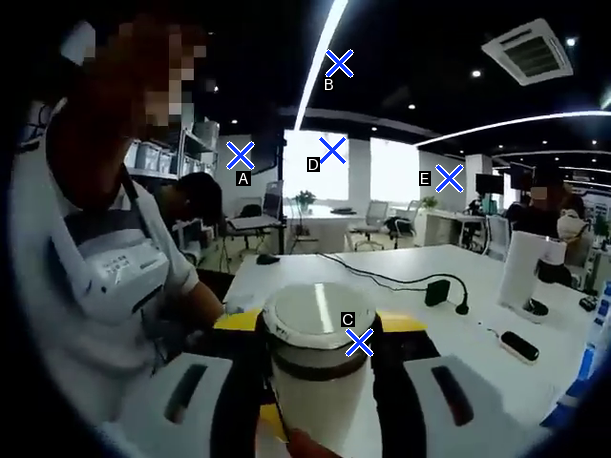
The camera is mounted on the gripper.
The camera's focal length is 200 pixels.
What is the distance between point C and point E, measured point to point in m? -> 7.13
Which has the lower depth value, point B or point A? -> point B
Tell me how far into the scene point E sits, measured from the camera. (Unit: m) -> 5.50
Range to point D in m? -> 5.08
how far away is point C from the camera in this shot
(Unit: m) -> 0.08
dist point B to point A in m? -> 3.13
